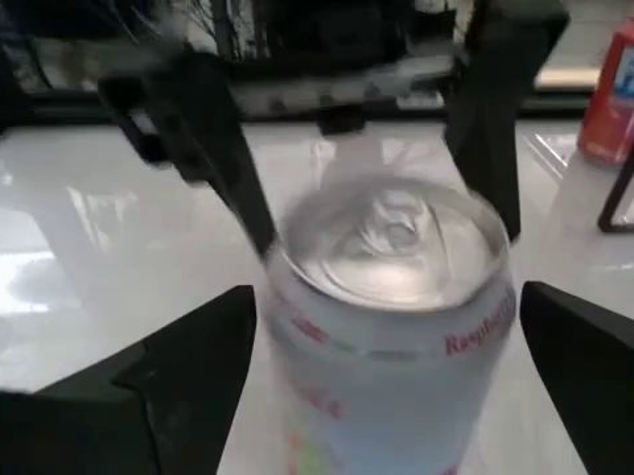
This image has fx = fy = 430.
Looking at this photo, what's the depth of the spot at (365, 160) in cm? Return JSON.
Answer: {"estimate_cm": 38.9}
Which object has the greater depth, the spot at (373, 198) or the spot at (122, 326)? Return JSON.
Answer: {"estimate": "spot at (122, 326)"}
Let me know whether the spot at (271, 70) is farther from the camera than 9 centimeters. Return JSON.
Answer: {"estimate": true}
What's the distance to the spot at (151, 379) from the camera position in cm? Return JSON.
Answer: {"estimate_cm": 6.4}
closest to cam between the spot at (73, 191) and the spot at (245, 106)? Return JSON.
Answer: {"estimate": "spot at (245, 106)"}
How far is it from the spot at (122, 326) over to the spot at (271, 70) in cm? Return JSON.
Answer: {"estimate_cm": 16.4}
